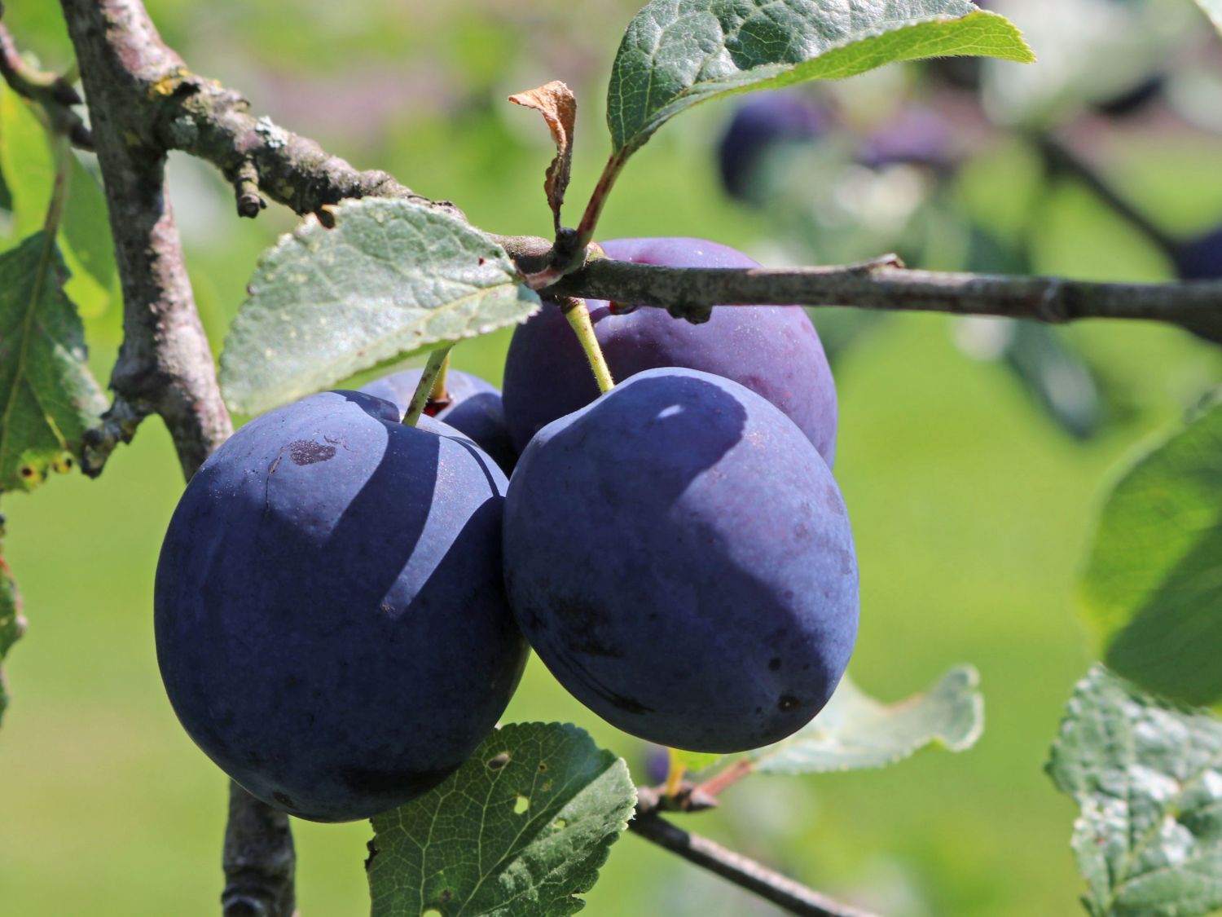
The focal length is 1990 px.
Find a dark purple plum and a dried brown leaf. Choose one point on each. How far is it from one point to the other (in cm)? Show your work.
Dark purple plum: pixel (337, 608), depth ≈ 22.4 cm
Dried brown leaf: pixel (561, 134), depth ≈ 23.9 cm
Gap across the image ≈ 6.1 cm
Depth gap = 23.9 - 22.4 = 1.5 cm
Straight-line distance = √(gap across the image² + depth gap²) = √(6.1² + 1.5²) = 6.3 cm
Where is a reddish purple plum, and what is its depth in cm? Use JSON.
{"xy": [674, 341], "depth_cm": 24.6}
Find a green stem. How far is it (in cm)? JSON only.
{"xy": [599, 200], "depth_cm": 23.2}
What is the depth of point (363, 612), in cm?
22.4
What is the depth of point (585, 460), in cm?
22.2
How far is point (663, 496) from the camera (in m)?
0.220
